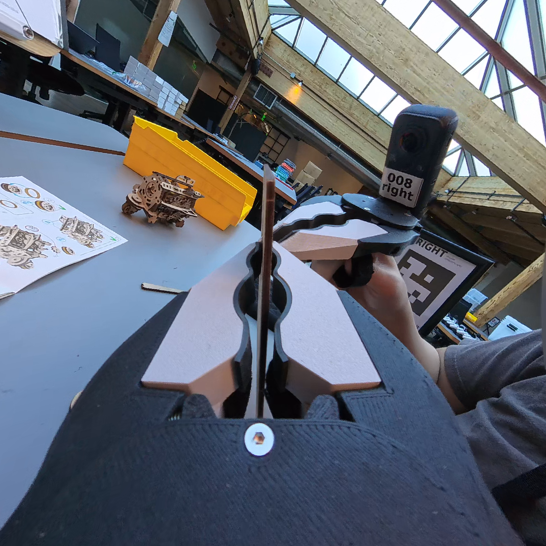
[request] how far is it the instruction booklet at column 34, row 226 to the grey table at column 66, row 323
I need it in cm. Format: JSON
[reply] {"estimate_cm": 12.6}
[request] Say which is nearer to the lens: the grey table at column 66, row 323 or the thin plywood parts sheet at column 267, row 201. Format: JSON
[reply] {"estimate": "thin plywood parts sheet"}
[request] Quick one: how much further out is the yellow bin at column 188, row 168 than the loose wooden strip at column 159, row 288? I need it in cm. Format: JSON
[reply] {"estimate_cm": 24.2}
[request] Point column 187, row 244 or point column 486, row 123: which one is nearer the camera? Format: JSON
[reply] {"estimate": "point column 187, row 244"}
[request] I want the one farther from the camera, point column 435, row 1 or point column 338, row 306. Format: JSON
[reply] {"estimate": "point column 435, row 1"}
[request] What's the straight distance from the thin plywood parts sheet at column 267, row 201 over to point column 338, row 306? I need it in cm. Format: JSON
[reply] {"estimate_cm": 4.8}
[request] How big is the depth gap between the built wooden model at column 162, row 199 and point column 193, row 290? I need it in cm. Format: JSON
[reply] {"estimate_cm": 27.9}
